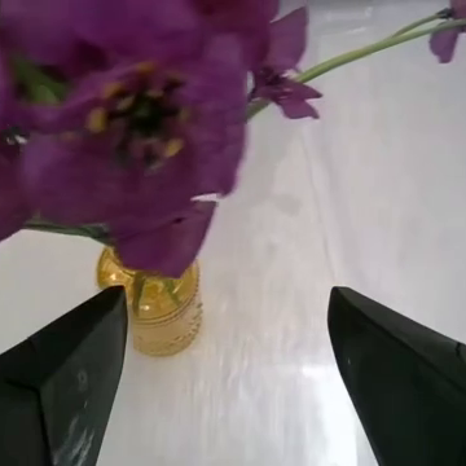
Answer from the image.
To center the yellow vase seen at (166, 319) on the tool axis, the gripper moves 25 millimetres left and 81 millimetres down.
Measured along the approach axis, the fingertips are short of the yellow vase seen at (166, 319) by 124 millimetres.
